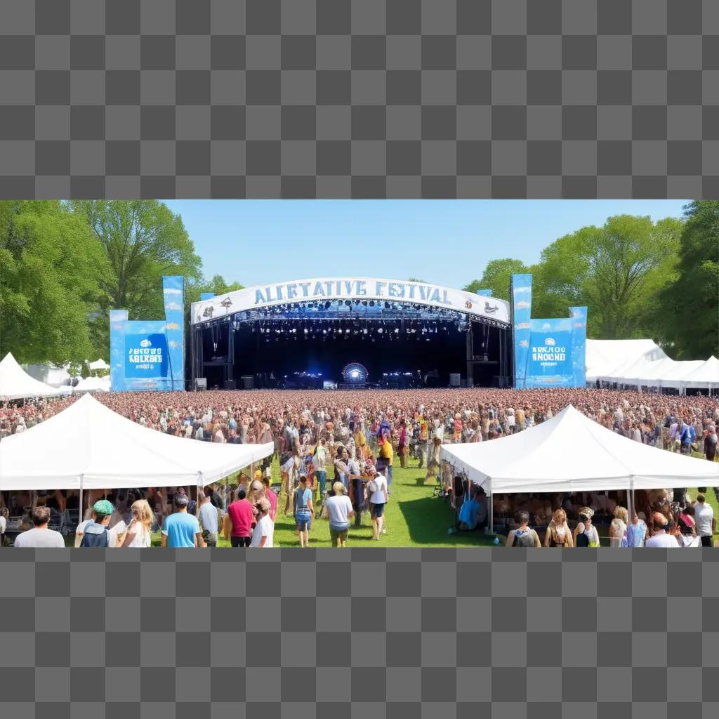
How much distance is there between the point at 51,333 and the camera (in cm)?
3177

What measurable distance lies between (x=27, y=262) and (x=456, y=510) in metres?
24.7

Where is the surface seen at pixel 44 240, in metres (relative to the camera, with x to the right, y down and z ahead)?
(-13.40, -5.06, 30.56)

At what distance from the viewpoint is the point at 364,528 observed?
34.4 feet

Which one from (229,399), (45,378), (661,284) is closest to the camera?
(229,399)

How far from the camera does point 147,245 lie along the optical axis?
49719mm

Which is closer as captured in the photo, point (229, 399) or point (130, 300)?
point (229, 399)

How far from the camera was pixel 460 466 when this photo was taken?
33.9 ft

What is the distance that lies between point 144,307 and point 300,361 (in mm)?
13941

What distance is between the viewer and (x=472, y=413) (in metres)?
19.1

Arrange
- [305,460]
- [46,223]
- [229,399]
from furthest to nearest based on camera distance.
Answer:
[46,223]
[229,399]
[305,460]

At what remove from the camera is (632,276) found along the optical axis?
167 feet

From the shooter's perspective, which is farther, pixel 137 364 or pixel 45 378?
pixel 45 378

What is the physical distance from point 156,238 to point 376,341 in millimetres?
18369

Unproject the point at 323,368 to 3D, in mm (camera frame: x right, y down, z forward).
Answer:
(-2190, 531, 43500)

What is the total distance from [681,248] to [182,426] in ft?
101

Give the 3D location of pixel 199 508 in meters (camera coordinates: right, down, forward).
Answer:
(-1.92, 1.78, 8.62)

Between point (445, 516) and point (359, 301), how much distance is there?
22543mm

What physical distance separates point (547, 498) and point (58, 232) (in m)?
28.6

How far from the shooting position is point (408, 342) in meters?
42.1

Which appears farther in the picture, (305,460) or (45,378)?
(45,378)

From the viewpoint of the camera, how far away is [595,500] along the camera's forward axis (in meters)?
10.5

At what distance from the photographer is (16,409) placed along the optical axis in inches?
910
